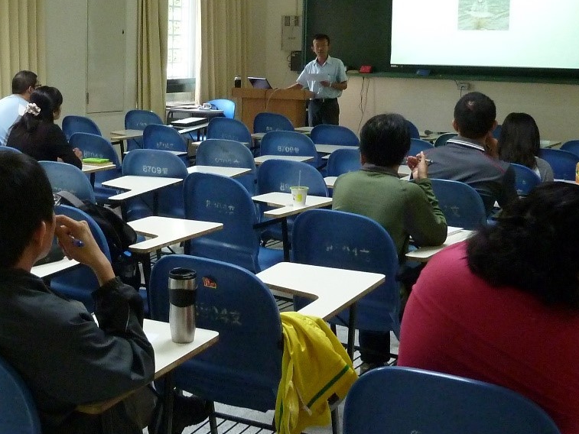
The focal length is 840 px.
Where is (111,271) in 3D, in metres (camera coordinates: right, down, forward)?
(-0.43, 0.13, 2.01)

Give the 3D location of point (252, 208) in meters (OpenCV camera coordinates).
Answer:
(-0.19, -0.04, 4.19)

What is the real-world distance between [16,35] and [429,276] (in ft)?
22.7

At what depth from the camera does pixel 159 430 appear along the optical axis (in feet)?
7.67

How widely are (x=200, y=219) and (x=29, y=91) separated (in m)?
2.15

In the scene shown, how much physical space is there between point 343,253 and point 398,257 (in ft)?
0.69

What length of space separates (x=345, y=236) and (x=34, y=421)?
5.98 ft

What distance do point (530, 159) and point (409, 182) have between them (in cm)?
176

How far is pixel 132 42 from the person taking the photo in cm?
940

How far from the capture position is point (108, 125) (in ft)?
30.0

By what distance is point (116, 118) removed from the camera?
927 cm

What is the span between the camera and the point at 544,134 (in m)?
10.1

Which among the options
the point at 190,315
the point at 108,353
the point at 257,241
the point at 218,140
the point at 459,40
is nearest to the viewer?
the point at 108,353

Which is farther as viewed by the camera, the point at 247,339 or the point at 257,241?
the point at 257,241

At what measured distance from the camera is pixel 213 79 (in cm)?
1094

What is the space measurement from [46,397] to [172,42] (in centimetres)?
911

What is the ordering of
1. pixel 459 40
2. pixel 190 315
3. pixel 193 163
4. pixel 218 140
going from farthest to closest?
pixel 459 40, pixel 193 163, pixel 218 140, pixel 190 315

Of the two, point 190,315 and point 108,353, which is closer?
point 108,353

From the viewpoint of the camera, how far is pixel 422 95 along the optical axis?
413 inches

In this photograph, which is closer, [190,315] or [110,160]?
[190,315]

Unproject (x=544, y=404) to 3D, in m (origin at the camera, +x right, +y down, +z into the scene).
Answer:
(0.49, 0.36, 1.76)

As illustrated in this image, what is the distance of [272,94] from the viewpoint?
916 centimetres

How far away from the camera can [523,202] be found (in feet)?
5.81
